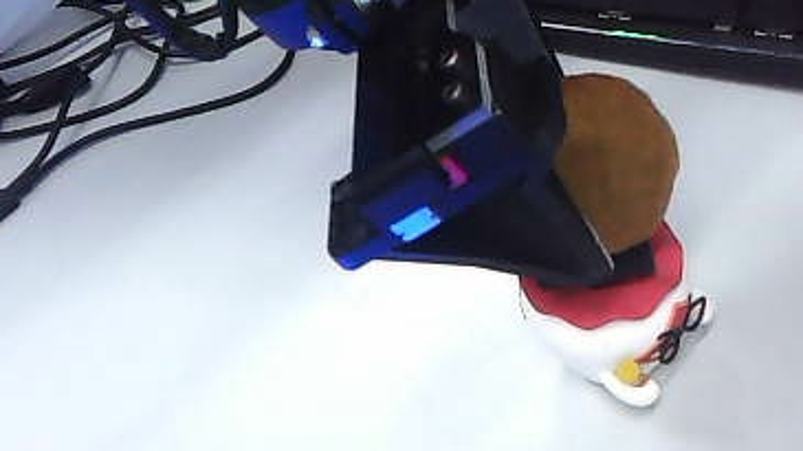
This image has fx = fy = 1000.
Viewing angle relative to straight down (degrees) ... 47°
